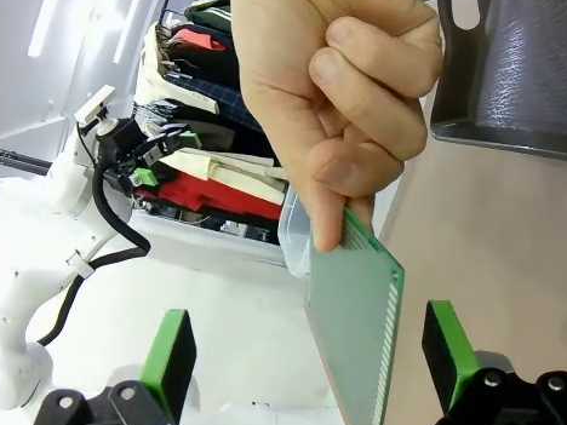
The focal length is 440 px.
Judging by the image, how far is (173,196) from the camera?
1990 mm

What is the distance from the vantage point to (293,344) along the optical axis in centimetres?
182.7

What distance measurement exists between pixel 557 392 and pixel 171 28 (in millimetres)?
1893

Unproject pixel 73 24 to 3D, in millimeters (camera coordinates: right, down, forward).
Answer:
(-1855, -1612, 3284)

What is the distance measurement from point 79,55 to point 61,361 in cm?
309.8

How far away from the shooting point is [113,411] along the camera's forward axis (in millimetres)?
105

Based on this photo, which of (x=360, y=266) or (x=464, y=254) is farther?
(x=464, y=254)

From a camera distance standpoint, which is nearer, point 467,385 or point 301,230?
point 467,385

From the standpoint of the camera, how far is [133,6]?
15.176 feet

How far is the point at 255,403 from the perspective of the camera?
82.5cm

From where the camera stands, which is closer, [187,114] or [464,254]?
[464,254]

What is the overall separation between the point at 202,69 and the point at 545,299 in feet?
5.25

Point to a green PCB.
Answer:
(360, 339)

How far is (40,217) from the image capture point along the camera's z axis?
5.611ft

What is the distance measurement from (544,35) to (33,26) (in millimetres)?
3248

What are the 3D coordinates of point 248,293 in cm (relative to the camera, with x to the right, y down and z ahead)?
(-15.1, 35.3, 188.2)

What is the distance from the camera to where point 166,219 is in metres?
2.27

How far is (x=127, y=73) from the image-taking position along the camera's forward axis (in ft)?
16.66
